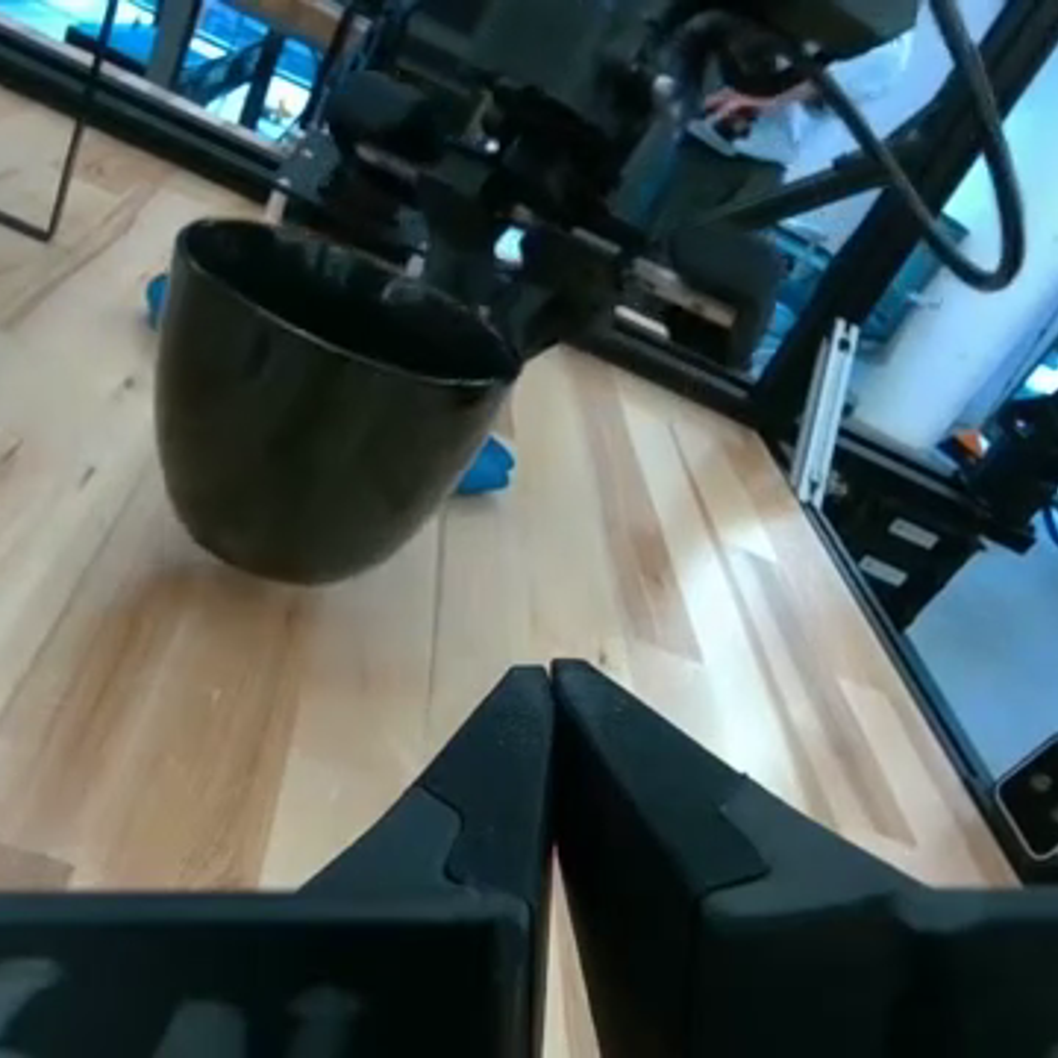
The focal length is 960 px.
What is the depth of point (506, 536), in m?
0.453
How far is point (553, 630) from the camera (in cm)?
40.7
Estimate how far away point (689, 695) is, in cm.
41.4
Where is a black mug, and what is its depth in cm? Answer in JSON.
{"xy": [339, 377], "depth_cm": 26.4}
